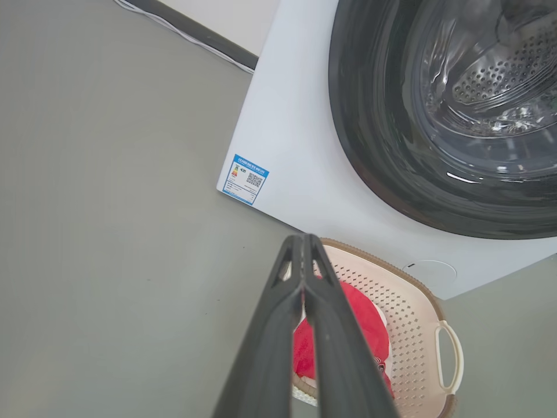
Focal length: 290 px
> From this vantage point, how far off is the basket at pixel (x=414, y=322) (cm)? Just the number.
40.4
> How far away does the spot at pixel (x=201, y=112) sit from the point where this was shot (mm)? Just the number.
606
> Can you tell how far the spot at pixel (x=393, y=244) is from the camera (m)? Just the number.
0.464
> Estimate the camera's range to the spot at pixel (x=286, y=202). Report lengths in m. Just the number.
0.478
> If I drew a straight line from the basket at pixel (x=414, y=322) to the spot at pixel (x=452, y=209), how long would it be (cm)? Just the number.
17.6
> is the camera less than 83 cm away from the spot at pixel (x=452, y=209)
yes
